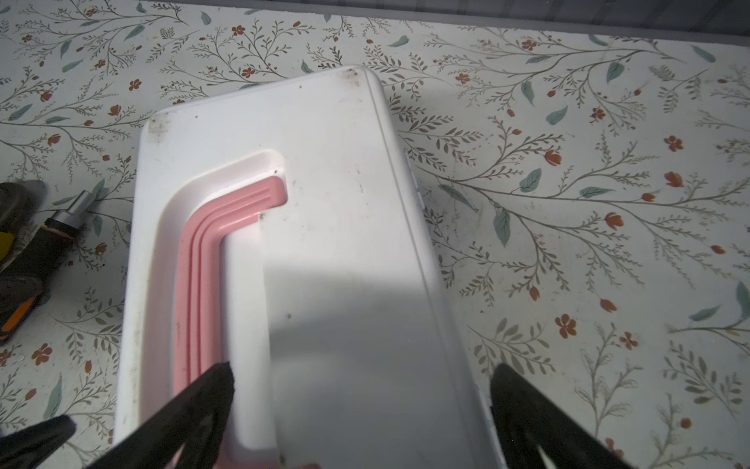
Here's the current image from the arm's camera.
> From the camera's view, to catch the white lid at pixel (324, 183) before it topples sideways into the pink handle at pixel (203, 264), put the support on its left or right side?
left
> Slicing the image top to bottom at a point between the white lid at pixel (324, 183) and the pink handle at pixel (203, 264), would the white lid at pixel (324, 183) be in the right or left half?
right
